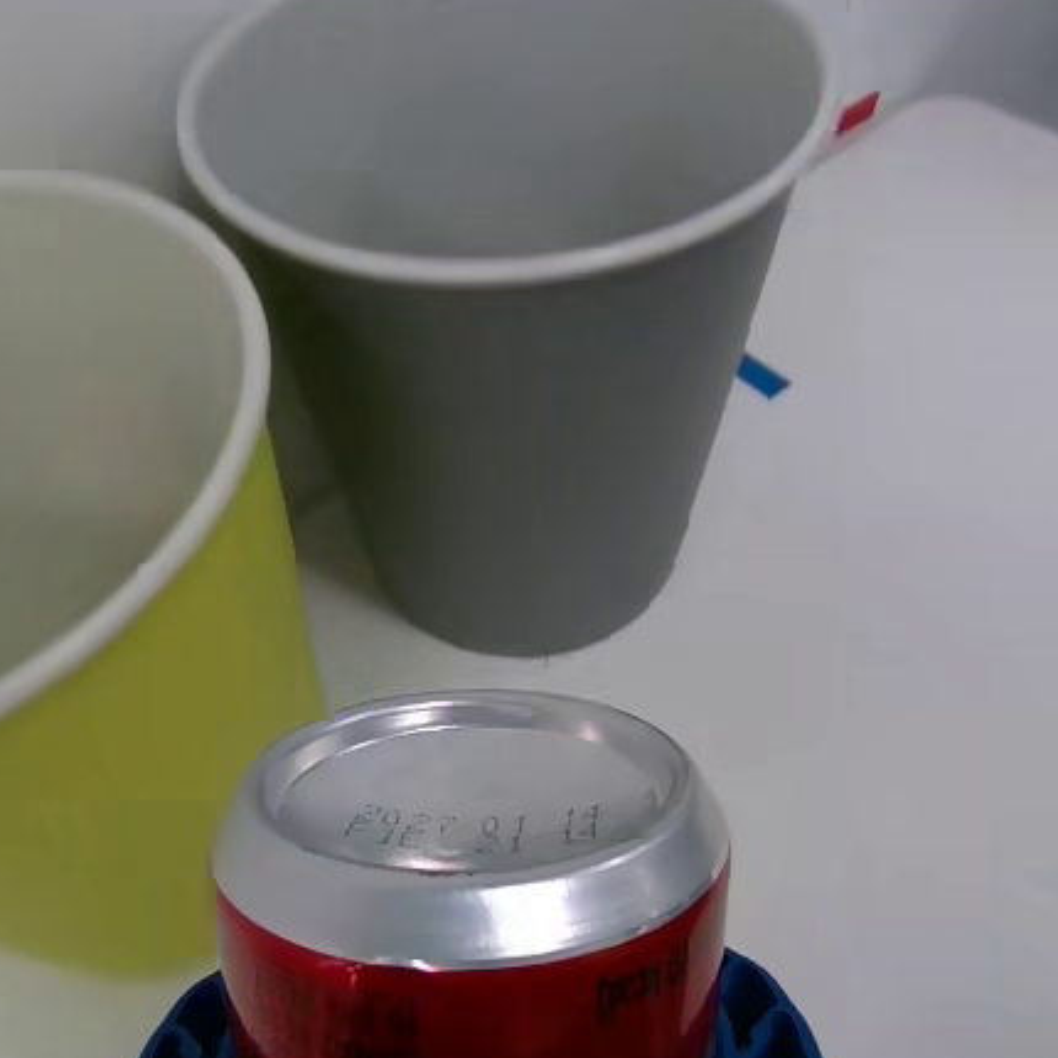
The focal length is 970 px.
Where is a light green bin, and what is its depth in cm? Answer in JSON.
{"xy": [72, 594], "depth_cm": 39.9}
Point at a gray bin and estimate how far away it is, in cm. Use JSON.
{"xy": [517, 286], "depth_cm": 25.7}
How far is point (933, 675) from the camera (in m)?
0.421
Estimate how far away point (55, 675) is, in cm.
19.2
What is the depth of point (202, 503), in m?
0.207
